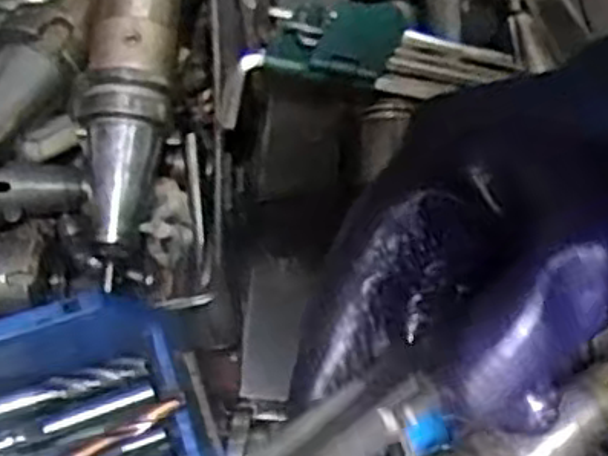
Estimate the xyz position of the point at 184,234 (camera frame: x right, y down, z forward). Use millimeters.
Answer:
(-67, 4, 523)

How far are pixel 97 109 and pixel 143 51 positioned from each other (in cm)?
4.3

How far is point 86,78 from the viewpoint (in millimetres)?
504

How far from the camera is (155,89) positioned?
0.503 m

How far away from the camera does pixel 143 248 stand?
0.510 metres

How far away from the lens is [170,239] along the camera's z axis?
52.0 cm

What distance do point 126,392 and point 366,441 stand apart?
0.227 meters

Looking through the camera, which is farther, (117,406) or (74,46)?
(74,46)

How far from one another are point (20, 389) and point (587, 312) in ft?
0.951

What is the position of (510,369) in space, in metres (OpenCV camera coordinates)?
(0.053, 0.036, 0.238)

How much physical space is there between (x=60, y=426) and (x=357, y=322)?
0.218m

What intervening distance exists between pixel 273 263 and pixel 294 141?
0.083m

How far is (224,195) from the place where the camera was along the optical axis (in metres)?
0.495

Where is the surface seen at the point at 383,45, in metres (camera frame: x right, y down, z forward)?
(0.043, -0.098, 0.514)

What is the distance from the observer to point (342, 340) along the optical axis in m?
0.266

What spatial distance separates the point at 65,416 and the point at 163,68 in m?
0.202

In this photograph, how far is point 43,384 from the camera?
44.0 centimetres

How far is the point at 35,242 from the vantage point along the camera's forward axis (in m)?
0.474

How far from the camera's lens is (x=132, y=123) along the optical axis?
498 mm
